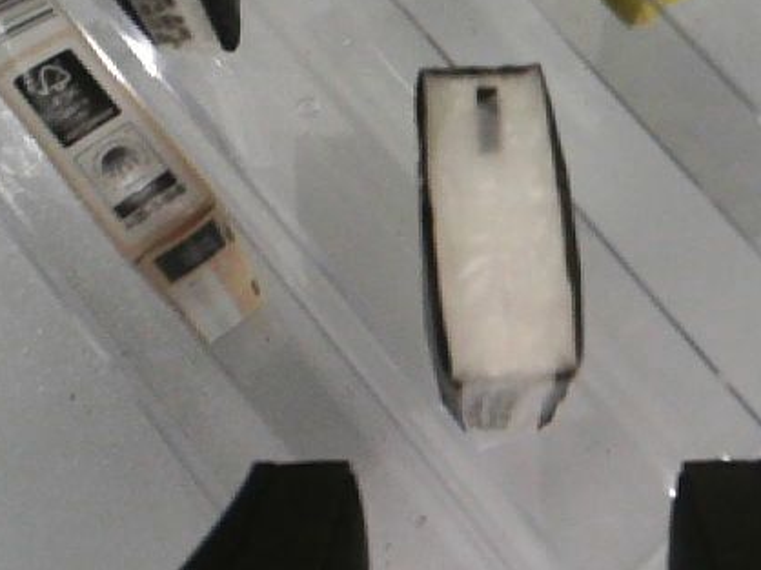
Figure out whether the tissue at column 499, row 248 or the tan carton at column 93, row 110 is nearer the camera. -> the tissue
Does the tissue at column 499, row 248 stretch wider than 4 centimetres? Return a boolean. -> false
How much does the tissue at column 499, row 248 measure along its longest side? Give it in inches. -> 2.6 inches
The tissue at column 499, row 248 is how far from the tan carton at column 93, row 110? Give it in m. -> 0.119 metres
